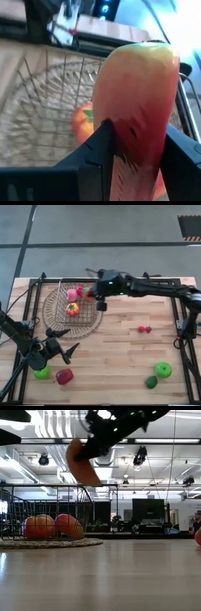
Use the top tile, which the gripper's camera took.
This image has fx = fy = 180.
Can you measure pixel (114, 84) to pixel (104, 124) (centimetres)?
approximately 2 centimetres
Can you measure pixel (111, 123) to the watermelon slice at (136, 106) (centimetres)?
approximately 2 centimetres
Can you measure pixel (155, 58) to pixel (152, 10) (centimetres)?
approximately 329 centimetres
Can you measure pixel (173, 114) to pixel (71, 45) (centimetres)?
approximately 32 centimetres
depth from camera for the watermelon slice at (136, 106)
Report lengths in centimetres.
approximately 8 centimetres
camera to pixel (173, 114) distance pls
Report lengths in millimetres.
approximately 432 millimetres
